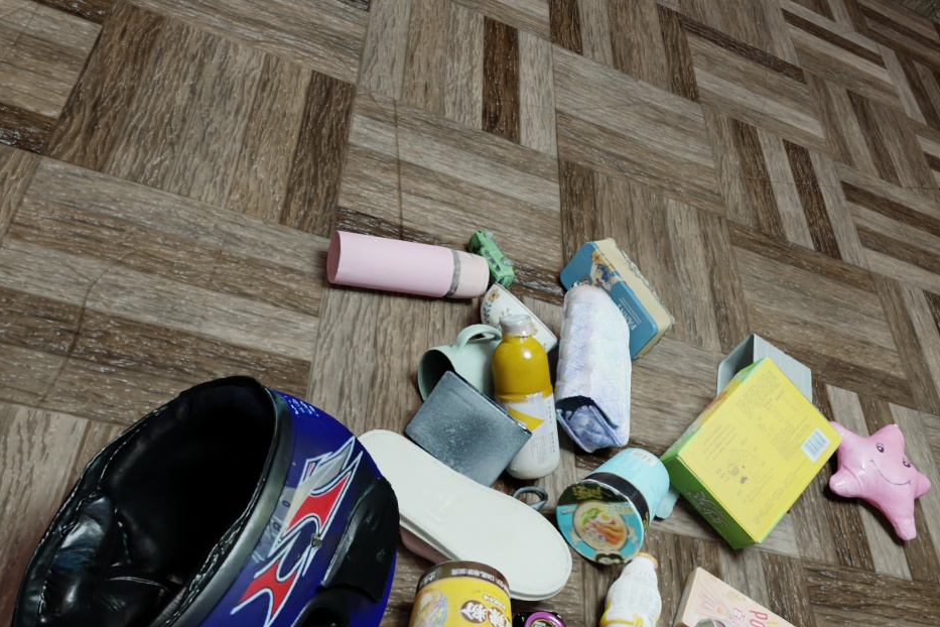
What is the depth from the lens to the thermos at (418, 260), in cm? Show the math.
Edges: (327, 256), (489, 277)
Actual size across the line of sight: about 21.0 cm
Apparent size = sqrt((489 - 327)^2 + (277 - 256)^2) = 163 px
Focal length: about 920 px
Distance = focal length * actual size / apparent size = 920 * 21.0 / 163 = 118.5 cm
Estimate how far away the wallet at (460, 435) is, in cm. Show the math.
Edges: (424, 400), (510, 462)
Actual size across the line of sight: about 12.0 cm
Apparent size = sqrt((510 - 424)^2 + (462 - 400)^2) = 106 px
Distance = focal length * actual size / apparent size = 920 * 12.0 / 106 = 104.2 cm
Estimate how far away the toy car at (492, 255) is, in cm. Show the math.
Edges: (473, 233), (512, 283)
Actual size across the line of sight: about 8.7 cm
Apparent size = sqrt((512 - 473)^2 + (283 - 233)^2) = 63 px
Distance = focal length * actual size / apparent size = 920 * 8.7 / 63 = 127.0 cm
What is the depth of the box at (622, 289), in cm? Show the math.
Edges: (577, 251), (660, 338)
Actual size across the line of sight: about 17.1 cm
Apparent size = sqrt((660 - 577)^2 + (338 - 251)^2) = 120 px
Distance = focal length * actual size / apparent size = 920 * 17.1 / 120 = 131.1 cm
